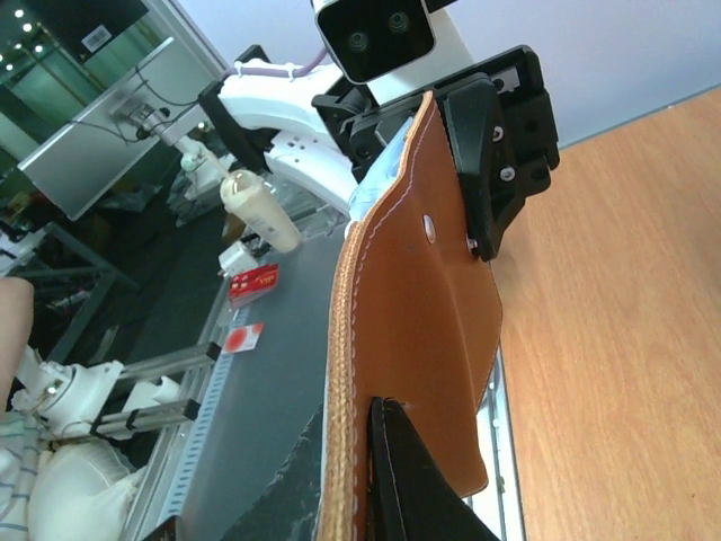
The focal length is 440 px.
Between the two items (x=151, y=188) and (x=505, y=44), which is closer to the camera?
(x=505, y=44)

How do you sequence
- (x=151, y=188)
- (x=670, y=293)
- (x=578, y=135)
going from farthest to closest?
(x=151, y=188) > (x=578, y=135) > (x=670, y=293)

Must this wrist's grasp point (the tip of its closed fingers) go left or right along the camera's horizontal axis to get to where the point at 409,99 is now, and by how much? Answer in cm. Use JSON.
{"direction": "right", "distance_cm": 2.5}

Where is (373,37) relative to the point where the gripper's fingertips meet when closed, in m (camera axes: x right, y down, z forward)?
(0.006, -0.132, 0.094)

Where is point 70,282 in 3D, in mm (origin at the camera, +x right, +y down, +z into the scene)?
(-2244, 118, 3434)

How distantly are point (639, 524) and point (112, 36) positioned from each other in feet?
3.075

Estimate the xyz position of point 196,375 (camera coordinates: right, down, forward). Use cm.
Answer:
(-29.3, 19.8, 80.5)

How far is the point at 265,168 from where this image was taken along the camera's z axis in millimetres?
549

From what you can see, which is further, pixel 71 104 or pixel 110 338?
pixel 71 104

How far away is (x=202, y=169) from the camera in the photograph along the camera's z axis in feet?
4.369

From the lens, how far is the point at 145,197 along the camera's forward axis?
15.511ft

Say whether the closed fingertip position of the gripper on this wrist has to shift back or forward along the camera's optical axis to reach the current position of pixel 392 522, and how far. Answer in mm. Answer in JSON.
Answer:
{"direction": "back", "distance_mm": 38}

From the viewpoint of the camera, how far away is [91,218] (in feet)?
13.449

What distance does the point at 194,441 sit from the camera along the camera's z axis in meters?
0.693

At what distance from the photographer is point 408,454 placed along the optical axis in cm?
6.8

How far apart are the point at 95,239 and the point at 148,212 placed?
0.935 m

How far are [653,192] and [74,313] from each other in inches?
150.82

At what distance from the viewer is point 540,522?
1.247 feet

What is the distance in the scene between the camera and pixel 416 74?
0.232m

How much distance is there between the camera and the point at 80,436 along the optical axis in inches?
33.89

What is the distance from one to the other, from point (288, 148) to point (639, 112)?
21.88 inches

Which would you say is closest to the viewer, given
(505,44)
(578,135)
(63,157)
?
(505,44)

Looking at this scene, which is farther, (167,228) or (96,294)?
(167,228)

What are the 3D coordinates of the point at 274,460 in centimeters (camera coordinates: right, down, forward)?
(-10.9, 25.5, 58.2)

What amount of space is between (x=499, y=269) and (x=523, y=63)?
1.334 ft

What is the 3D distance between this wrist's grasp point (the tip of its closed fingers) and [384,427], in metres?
0.019

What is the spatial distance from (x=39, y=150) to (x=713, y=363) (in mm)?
1002
